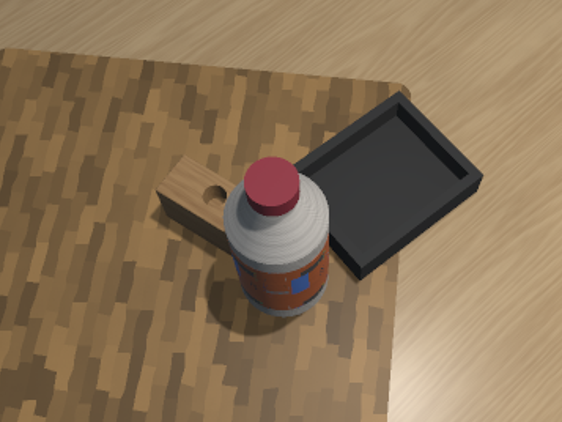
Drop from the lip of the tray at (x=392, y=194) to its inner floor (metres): 0.018
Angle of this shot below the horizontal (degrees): 64
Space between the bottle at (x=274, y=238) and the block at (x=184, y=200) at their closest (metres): 0.005
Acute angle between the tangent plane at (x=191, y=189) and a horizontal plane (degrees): 0
